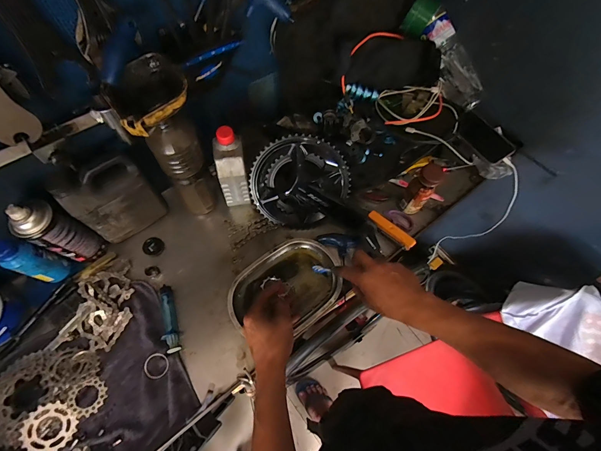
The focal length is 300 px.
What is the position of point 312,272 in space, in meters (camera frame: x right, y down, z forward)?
(0.024, 0.095, 0.609)

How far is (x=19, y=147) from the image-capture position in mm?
409

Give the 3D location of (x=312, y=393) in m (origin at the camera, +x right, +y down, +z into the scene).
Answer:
(0.048, 0.677, 1.224)

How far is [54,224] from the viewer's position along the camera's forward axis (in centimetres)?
48.6

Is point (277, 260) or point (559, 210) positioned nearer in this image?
point (277, 260)

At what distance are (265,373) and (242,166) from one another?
343mm

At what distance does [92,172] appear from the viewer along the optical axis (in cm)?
48.1

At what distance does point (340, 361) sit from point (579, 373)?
1.032 metres

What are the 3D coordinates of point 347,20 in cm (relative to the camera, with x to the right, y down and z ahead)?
(8.6, -38.0, 56.3)

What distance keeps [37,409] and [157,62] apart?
564 millimetres

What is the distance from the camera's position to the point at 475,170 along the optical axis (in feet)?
2.300

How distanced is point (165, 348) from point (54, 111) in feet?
1.307

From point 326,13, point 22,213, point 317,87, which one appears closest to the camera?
point 22,213

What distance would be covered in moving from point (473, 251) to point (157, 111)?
3.541 ft

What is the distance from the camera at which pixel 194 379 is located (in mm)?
529

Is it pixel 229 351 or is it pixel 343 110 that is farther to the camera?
pixel 343 110

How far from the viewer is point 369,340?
1261mm

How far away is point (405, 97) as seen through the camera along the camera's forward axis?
735 millimetres

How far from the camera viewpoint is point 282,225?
0.641 meters

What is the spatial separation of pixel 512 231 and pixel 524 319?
0.907 feet

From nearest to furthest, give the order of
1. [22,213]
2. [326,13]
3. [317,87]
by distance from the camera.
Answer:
[22,213] < [326,13] < [317,87]

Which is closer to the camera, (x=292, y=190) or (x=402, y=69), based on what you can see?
(x=292, y=190)

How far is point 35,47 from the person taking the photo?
352 millimetres
